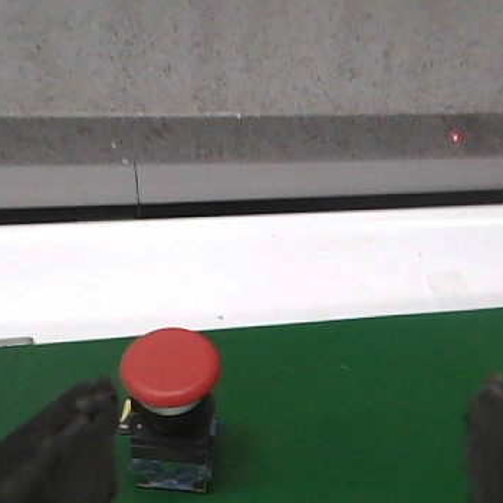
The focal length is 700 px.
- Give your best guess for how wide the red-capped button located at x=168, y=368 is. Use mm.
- Close to 38 mm.
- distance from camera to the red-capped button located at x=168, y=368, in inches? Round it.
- It's roughly 11 in from the lens.
